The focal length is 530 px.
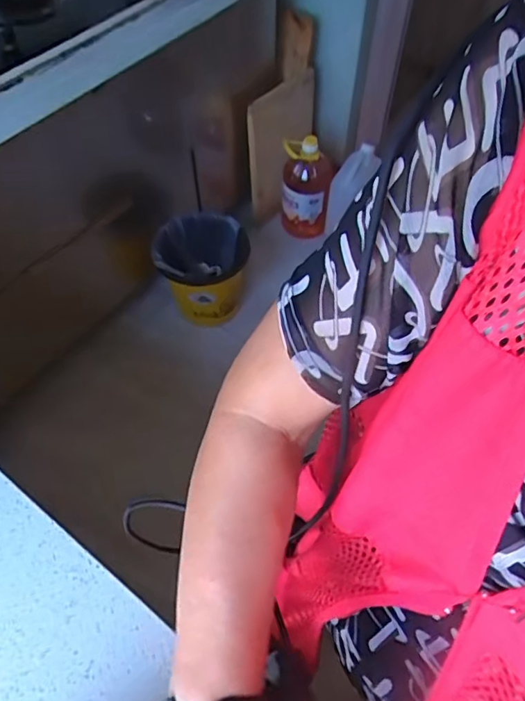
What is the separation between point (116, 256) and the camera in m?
1.462

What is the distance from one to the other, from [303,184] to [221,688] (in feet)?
5.152

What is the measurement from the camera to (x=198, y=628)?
29.1 centimetres

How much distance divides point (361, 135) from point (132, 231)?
31.97 inches

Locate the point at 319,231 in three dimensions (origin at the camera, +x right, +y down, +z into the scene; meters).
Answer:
(0.194, -0.409, 1.826)

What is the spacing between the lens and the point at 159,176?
1.570 metres

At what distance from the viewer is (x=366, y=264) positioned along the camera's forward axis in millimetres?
258

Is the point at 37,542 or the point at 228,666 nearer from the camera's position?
the point at 228,666

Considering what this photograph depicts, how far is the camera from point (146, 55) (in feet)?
3.798

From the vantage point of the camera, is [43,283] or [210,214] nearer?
[43,283]

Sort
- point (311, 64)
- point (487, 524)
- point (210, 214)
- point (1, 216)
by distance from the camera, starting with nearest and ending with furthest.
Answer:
point (487, 524)
point (1, 216)
point (210, 214)
point (311, 64)

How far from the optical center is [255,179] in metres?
1.751

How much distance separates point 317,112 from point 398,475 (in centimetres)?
166.9

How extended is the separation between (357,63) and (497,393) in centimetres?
165.8

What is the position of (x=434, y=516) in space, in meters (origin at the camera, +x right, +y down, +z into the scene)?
(0.092, 0.088, 0.284)

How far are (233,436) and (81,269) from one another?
1190mm

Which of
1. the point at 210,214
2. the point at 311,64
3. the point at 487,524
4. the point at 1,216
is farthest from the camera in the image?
the point at 311,64

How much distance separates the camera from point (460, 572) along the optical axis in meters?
0.282

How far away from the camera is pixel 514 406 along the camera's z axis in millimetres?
232

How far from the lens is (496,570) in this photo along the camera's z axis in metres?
0.262

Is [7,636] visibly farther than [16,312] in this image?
No

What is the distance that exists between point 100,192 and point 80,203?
75mm

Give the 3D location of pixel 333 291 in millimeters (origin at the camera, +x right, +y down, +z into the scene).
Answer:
(37, -31, 277)
